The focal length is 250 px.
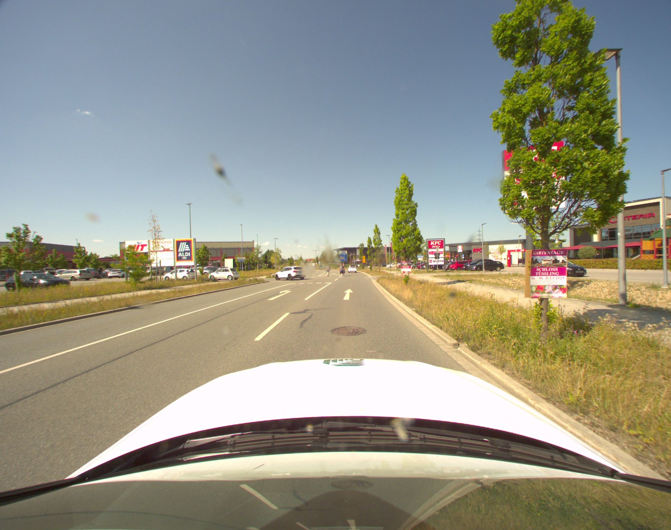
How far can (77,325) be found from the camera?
7.34 metres

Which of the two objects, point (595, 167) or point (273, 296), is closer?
point (595, 167)

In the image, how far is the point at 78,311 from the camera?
31.9 feet

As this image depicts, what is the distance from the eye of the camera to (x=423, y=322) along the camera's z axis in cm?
614

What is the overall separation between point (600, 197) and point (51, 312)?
14.5 m

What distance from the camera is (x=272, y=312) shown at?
8204 millimetres

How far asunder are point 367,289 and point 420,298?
6422 mm

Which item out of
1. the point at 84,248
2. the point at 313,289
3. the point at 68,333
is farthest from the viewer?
the point at 84,248

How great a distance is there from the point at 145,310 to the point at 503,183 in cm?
1242

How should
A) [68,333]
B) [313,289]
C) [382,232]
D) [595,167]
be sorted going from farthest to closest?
1. [382,232]
2. [313,289]
3. [68,333]
4. [595,167]

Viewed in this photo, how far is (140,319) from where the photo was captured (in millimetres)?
8068

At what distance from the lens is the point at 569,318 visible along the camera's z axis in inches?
201

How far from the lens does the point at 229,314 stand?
26.7 feet

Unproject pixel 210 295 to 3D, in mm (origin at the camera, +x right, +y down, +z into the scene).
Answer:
(-7905, 1894, 15237)

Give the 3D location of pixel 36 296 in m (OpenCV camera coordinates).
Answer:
(-16.11, 1.71, 13.29)

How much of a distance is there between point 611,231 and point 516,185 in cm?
6758

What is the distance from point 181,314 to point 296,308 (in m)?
3.79

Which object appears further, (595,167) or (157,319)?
(157,319)

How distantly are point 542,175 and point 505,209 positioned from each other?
2.93 feet

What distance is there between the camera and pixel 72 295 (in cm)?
1395

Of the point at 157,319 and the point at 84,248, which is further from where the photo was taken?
the point at 84,248

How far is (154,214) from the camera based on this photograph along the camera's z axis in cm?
2167

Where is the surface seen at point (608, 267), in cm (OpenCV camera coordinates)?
(3037, 41, 2842)
